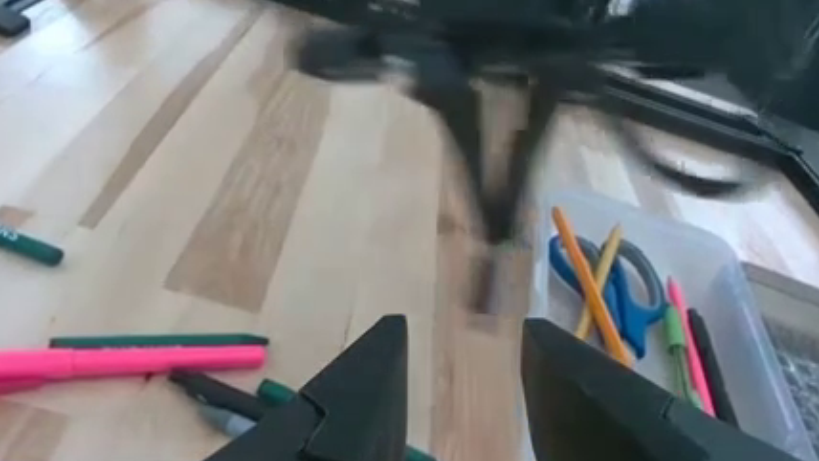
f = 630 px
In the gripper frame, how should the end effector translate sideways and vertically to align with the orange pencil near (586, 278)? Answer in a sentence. You'd move 9.0 centimetres to the right and 9.3 centimetres down.
